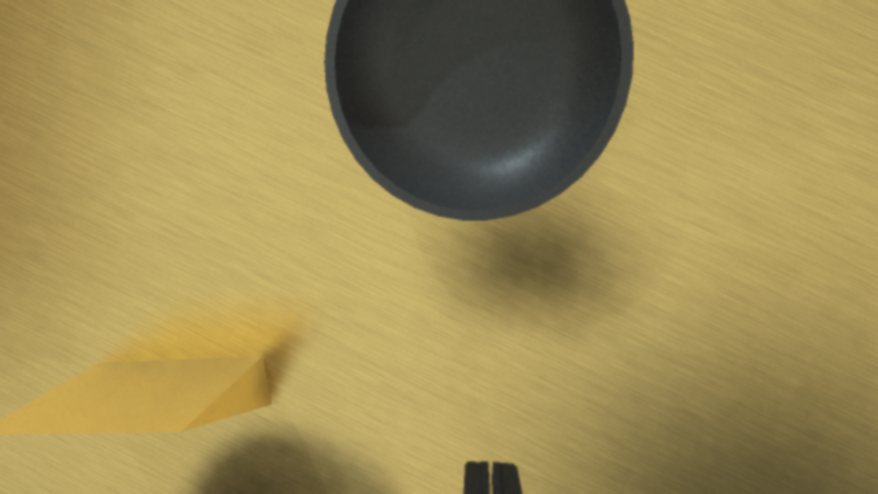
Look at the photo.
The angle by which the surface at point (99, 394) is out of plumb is 0°.
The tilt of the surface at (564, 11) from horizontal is 38°.
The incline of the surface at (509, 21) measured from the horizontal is 0°.
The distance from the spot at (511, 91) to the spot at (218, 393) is 12.9 centimetres.
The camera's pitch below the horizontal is 74°.
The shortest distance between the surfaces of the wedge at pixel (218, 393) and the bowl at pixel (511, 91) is 8.3 centimetres.
